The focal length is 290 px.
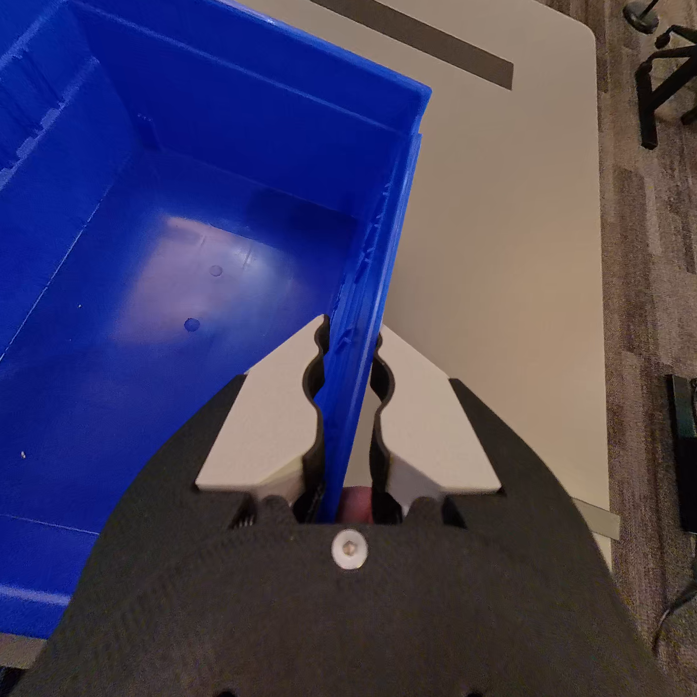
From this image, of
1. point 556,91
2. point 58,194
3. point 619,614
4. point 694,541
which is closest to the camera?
point 619,614

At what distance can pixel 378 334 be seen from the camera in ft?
0.39

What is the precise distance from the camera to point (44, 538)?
0.15 metres

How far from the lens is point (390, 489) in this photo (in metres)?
0.07

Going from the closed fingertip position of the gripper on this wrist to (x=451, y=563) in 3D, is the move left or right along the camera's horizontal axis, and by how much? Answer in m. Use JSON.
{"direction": "right", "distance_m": 0.016}

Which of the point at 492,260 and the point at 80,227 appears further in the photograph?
the point at 492,260

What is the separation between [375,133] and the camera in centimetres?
18.5

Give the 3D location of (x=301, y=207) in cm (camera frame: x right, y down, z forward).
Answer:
(-3.8, -11.6, 24.1)

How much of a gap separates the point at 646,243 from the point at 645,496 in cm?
110.8

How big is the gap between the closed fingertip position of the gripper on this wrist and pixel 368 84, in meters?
0.13

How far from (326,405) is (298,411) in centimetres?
6.1

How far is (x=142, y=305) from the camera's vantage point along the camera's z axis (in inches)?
7.82

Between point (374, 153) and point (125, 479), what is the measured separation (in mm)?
257

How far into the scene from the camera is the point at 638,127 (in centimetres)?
157.7

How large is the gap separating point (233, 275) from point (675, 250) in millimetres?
2042

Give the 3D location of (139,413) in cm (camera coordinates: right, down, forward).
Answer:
(-13.0, 4.1, 18.2)

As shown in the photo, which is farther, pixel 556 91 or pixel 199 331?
pixel 556 91

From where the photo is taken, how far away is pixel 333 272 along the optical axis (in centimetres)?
23.2

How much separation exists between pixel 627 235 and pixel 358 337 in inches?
72.22

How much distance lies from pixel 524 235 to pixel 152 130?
0.33 meters

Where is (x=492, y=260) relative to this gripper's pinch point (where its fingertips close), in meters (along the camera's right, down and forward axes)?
(0.132, -0.067, 0.119)

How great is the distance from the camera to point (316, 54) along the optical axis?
158 mm

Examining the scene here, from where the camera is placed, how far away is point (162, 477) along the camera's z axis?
6.5 cm

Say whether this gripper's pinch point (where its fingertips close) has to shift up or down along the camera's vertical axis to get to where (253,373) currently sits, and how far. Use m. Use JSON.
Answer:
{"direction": "down", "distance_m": 0.023}

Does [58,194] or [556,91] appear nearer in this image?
[58,194]

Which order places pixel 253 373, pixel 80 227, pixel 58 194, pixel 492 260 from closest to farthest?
pixel 253 373
pixel 58 194
pixel 80 227
pixel 492 260

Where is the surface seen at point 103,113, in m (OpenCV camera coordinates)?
(-0.162, -0.156, 0.194)
